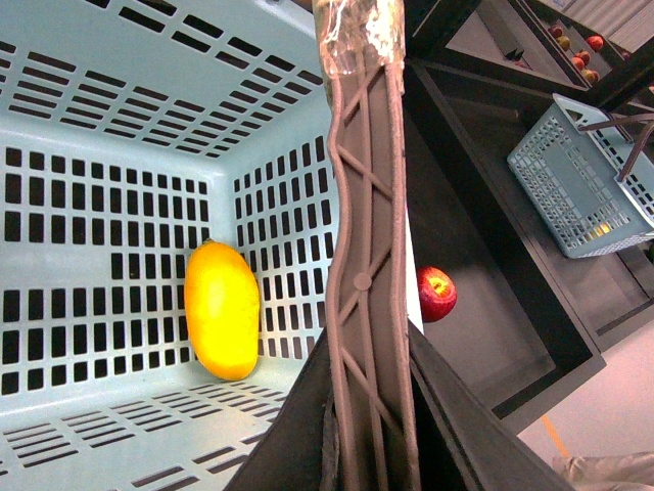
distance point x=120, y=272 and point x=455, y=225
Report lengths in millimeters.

Straight line: 628 mm.

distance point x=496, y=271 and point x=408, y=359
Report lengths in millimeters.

Straight line: 771 mm.

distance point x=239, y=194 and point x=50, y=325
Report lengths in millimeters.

Straight line: 181 mm.

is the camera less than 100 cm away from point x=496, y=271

Yes.

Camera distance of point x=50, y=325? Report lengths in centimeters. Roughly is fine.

I'd estimate 28 cm.

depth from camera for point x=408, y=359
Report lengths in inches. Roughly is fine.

Around 3 in.

